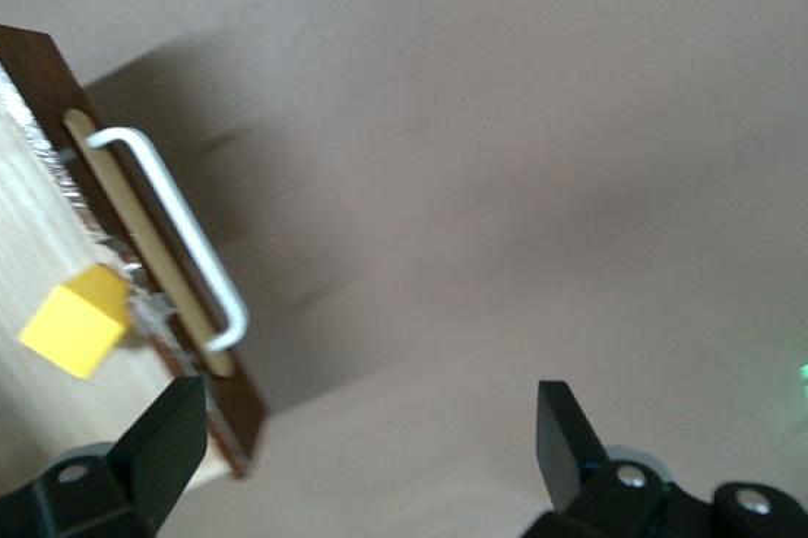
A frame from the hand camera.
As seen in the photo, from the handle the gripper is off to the right.
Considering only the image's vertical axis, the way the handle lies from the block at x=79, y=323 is up.
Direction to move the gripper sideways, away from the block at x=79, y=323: right.
